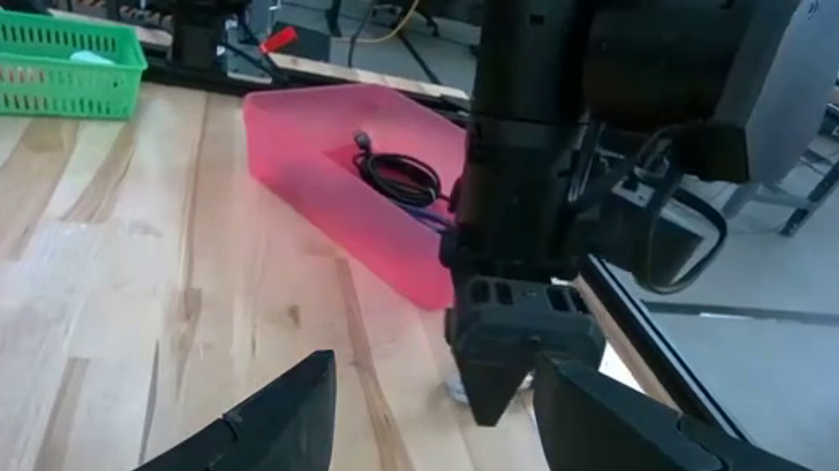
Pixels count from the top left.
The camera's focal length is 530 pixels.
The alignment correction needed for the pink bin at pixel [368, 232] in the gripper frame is 3.3 cm left and 4.8 cm down.
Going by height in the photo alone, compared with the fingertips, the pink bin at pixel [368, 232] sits higher.
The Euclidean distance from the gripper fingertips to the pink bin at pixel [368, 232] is 30.2 cm.
